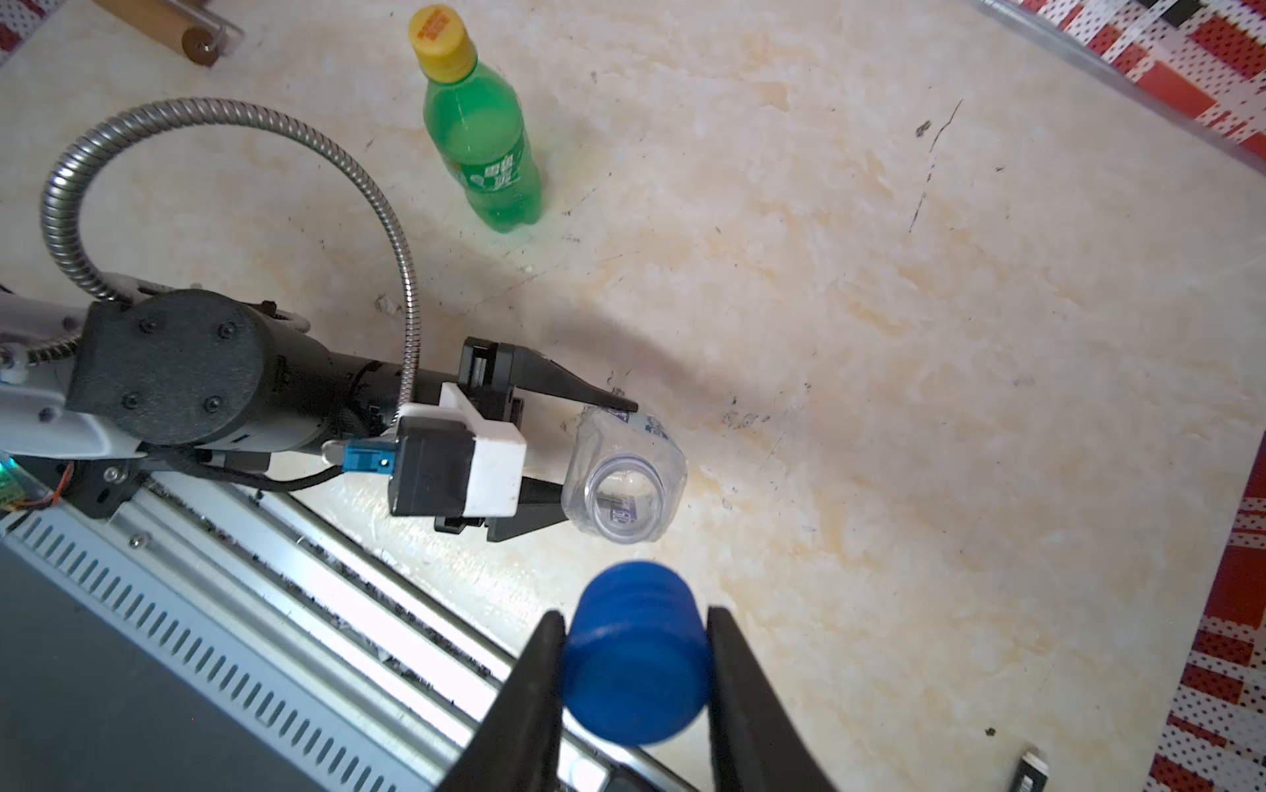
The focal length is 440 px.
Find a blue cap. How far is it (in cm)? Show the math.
Position in the image: (635, 655)
Edge pixels: (564, 653), (709, 653)
Size in the image = 709 - 564 = 145 px
Actual size ≈ 2.7 cm
Distance from the camera = focal length × actual size / size in the image = 440 × 2.7 / 145 = 8.2 cm
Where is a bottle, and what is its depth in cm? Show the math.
Position in the image: (472, 113)
Edge pixels: (428, 131), (518, 102)
Size in the image = √((518 - 428)² + (131 - 102)²) = 95 px
Actual size ≈ 6.0 cm
Distance from the camera = focal length × actual size / size in the image = 440 × 6.0 / 95 = 27.8 cm
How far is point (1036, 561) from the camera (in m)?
0.36
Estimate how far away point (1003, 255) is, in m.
0.41
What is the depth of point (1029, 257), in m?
0.41
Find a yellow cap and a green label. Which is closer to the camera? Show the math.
Yellow cap: at (437, 28), depth ≈ 23.7 cm
Green label: at (490, 177), depth ≈ 30.8 cm
Depths: 23.7 < 30.8
Closer: yellow cap
